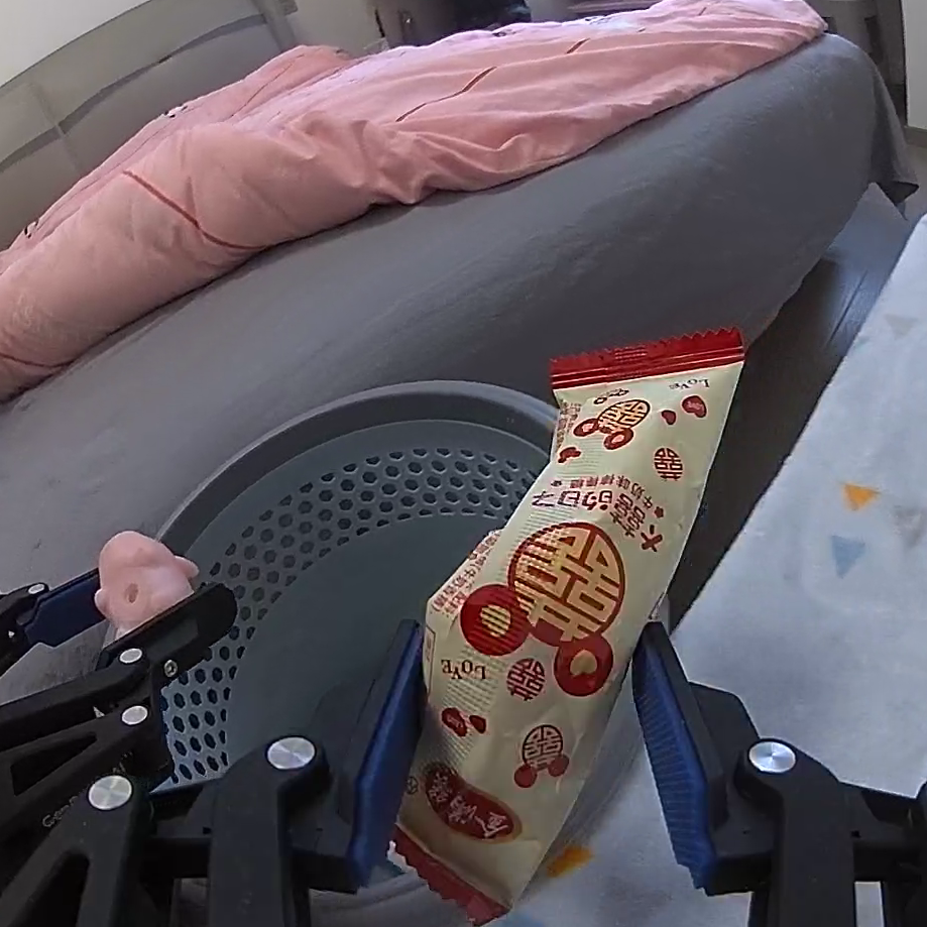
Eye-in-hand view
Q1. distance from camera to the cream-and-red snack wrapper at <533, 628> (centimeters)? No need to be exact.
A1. 10 cm

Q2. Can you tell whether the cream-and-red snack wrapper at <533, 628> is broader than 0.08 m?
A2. no

